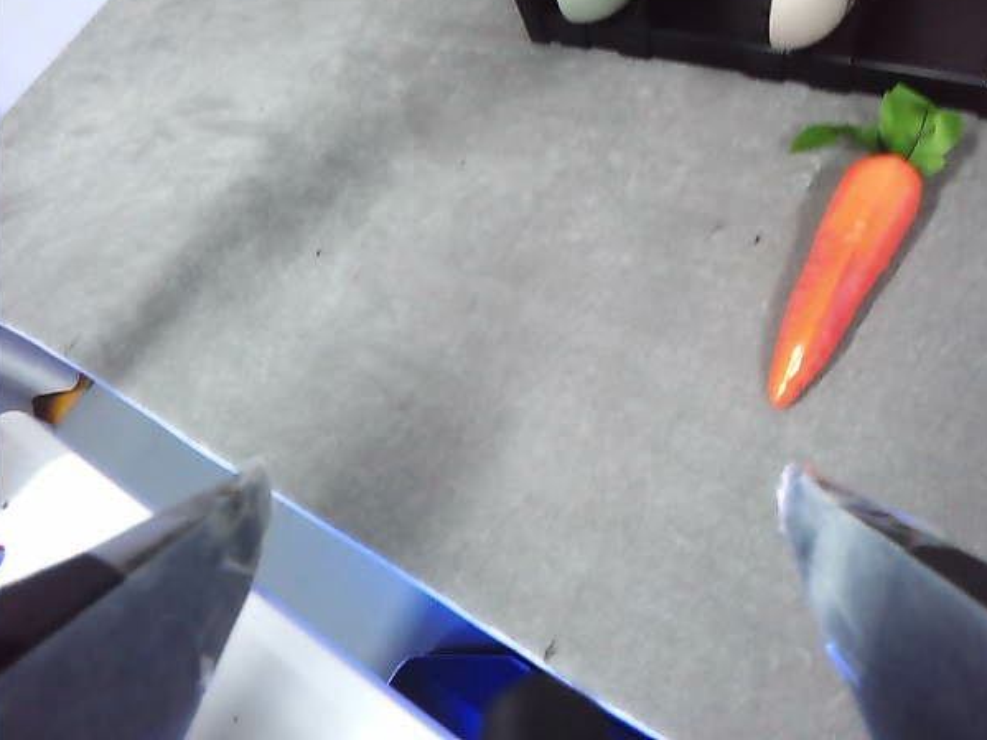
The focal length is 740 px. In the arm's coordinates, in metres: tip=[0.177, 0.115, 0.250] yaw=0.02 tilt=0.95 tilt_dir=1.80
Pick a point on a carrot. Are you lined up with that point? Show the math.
Carrot: at (872, 208)
Spot straight below the gripper: (678, 674)
Offset right in the image ≈ 0.120 m
Offset up in the image ≈ 0.203 m
Image right, in the arm's axes = (cos(yaw), sin(yaw)) = (cos(0.02), sin(0.02)) = (1.000, 0.020)
Image up, in the arm's axes = (-sin(yaw), cos(yaw)) = (-0.020, 1.000)
Move = offset right × image right + offset up × image up = 0.120 × (1.000, 0.020) + 0.203 × (-0.020, 1.000) = (0.116, 0.205) m
Goal = tip + move = (0.177, 0.115) + (0.116, 0.205) = (0.293, 0.320) m
Distance to move = √(0.116² + 0.205²) = 0.236 m
Lined up (within 0.02 m)? 0.236 ≥ 0.02, so no
